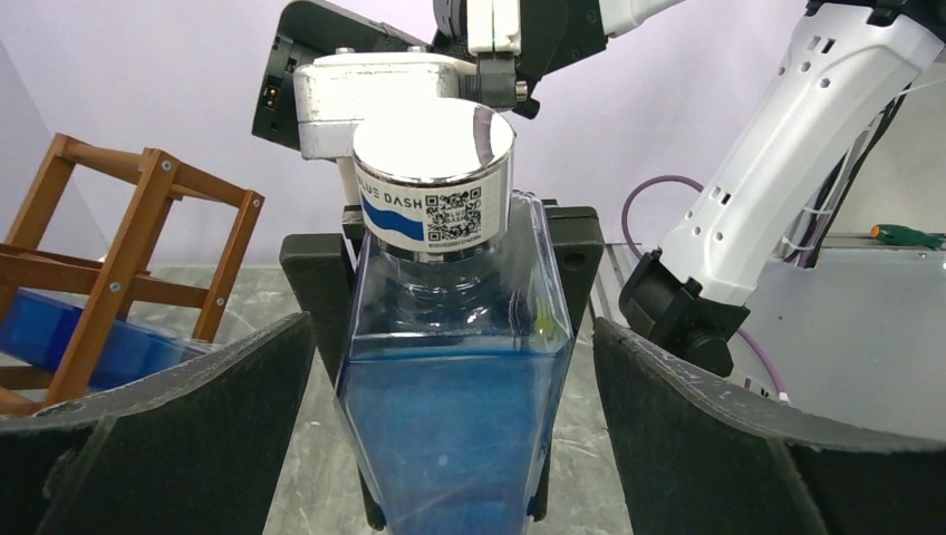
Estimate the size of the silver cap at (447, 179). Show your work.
True span ~ 3.0 cm
Edges: (358, 179), (510, 179)
Apparent span = 510 - 358 = 152 px
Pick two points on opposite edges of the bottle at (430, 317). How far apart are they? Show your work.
True span ~ 5.0 cm
Edges: (353, 312), (569, 326)
Apparent span = sqrt((569 - 353)**2 + (326 - 312)**2) = 216 px
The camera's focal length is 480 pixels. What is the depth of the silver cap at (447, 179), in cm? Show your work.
Depth = focal length * true span / apparent span = 480 * 3.0 / 152 = 9.5 cm
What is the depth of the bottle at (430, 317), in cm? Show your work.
Depth = focal length * true span / apparent span = 480 * 5.0 / 216 = 11.1 cm
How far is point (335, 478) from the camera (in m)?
0.400
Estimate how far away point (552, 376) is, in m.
0.114
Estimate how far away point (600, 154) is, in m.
0.619
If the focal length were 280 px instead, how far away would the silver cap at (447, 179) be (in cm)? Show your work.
Depth = focal length * true span / apparent span = 280 * 3.0 / 152 = 5.5 cm
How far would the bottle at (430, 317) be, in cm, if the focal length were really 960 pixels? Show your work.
Depth = focal length * true span / apparent span = 960 * 5.0 / 216 = 22.2 cm
